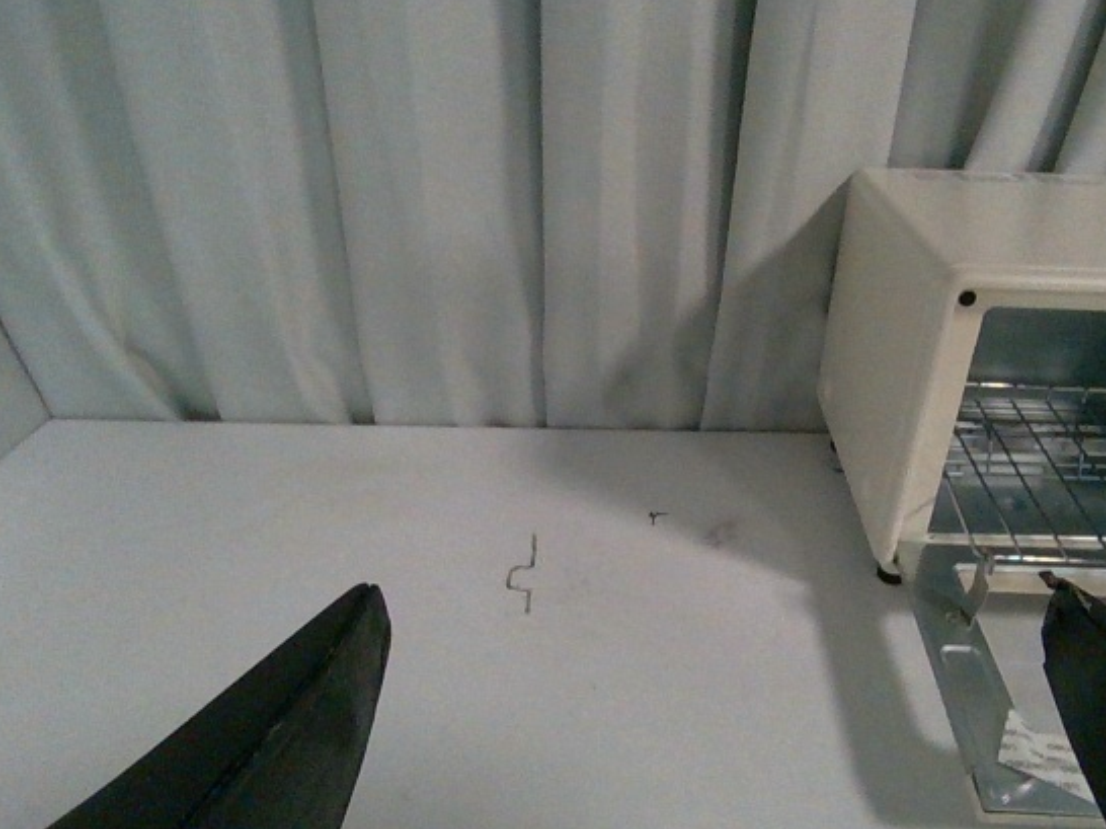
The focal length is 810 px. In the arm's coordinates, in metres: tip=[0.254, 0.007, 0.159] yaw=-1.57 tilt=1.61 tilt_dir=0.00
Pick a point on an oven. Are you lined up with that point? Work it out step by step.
Oven: at (900, 349)
Spot straight below the gripper: below the image
Gap right in the image ≈ 0.141 m
Gap up in the image ≈ 0.312 m
Image right, in the arm's axes = (cos(yaw), sin(yaw)) = (cos(-1.57), sin(-1.57)) = (0.001, -1.000)
Image up, in the arm's axes = (-sin(yaw), cos(yaw)) = (1.000, 0.001)
Move = gap right * image right + gap up * image up = 0.141 * (0.001, -1.000) + 0.312 * (1.000, 0.001) = (0.312, -0.141) m
Goal = tip + move = (0.254, 0.007) + (0.312, -0.141) = (0.566, -0.134) m
Length of the move = sqrt(0.312^2 + (-0.141)^2) = 0.342 m
Lined up (within 0.02 m)? 0.342 >= 0.02, so no
